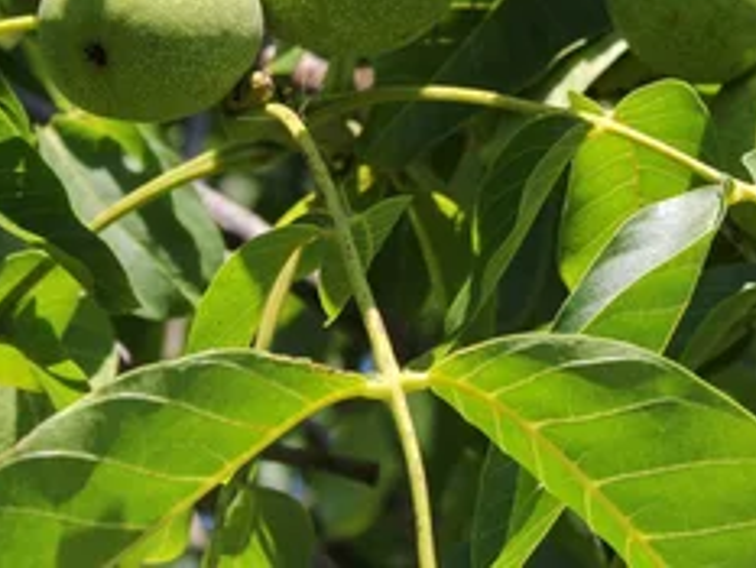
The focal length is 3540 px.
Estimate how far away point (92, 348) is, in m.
0.682
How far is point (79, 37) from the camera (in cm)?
65.6
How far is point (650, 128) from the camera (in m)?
0.671
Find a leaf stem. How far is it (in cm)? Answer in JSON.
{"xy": [562, 111], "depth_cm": 67.8}
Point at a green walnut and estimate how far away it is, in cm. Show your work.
Location: (150, 24)
Opposite edges: (40, 40), (257, 4)
Apparent size = √((257 - 40)² + (40 - 4)²) = 220 px
Real size ≈ 4.1 cm
Distance = focal length × real size / apparent size = 3540 × 4.1 / 220 = 66.0 cm
